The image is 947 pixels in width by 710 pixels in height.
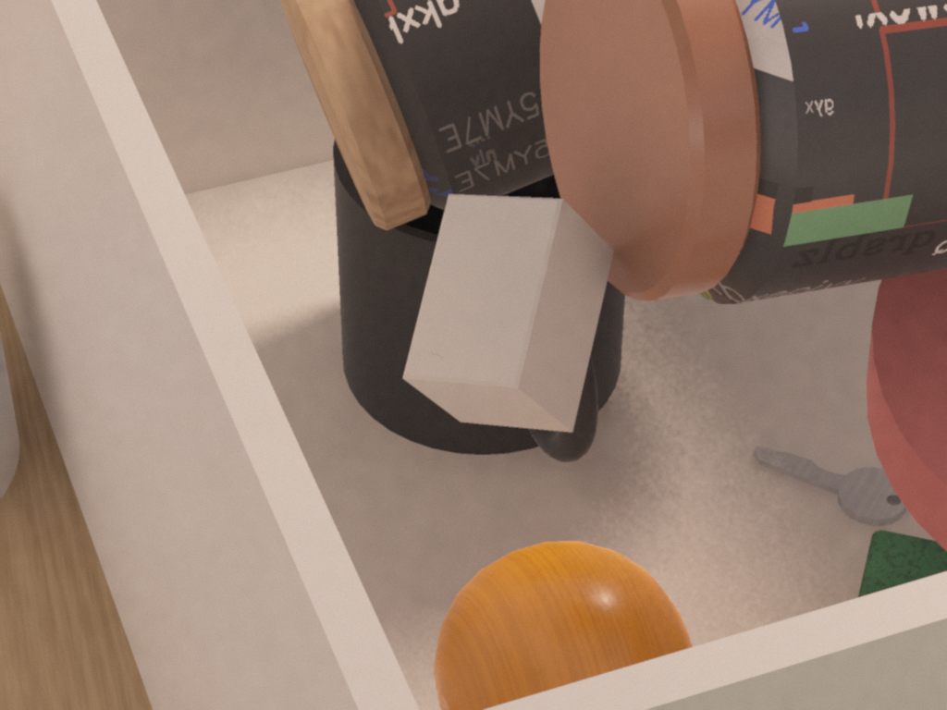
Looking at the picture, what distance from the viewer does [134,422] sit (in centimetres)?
53.0

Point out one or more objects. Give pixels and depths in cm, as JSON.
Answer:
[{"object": "key", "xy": [852, 489], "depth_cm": 68.9}]

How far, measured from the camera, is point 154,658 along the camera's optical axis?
606mm

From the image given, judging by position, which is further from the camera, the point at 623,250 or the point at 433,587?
the point at 433,587

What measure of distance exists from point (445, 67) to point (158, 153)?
0.515 ft

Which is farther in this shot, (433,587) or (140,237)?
(433,587)

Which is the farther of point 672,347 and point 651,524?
point 672,347

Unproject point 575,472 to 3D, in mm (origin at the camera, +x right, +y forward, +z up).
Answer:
(29, 697, -33)

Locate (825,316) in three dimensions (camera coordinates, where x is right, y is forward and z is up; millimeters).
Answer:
(105, 744, 12)

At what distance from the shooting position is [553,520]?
0.684 meters

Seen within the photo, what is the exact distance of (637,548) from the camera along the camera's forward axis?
2.220 ft

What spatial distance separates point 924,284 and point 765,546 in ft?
0.439

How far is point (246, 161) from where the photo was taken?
0.784 m

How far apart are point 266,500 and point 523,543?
289mm

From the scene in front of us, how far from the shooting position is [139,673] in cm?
64.9

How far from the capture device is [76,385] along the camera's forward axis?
0.623 m

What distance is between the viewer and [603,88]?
0.505 meters

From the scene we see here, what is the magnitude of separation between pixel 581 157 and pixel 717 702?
179mm
